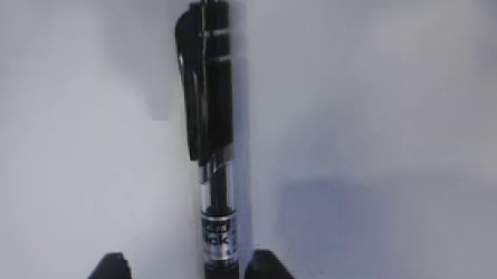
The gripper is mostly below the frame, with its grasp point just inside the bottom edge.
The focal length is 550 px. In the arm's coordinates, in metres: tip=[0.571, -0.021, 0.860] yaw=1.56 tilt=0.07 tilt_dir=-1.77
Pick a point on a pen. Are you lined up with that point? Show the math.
Pen: pixel (212, 163)
Where the gripper would land: (193, 166)
Error right in the image ≈ 0.006 m
Error up in the image ≈ 0.001 m
Image right, in the arm's axes = (cos(yaw), sin(yaw)) = (cos(1.56), sin(1.56)) = (0.011, 1.000)
Image up, in the arm's axes = (-sin(yaw), cos(yaw)) = (-1.000, 0.011)
Move = error right × image right + error up × image up = 0.006 × (0.011, 1.000) + 0.001 × (-1.000, 0.011) = (-0.001, 0.006) m
Target = tip + move = (0.571, -0.021) + (-0.001, 0.006) = (0.570, -0.015) m
Length of the move = √((-0.001)² + 0.006²) = 0.006 m
Lined up (within 0.02 m)? 0.006 < 0.02, so yes
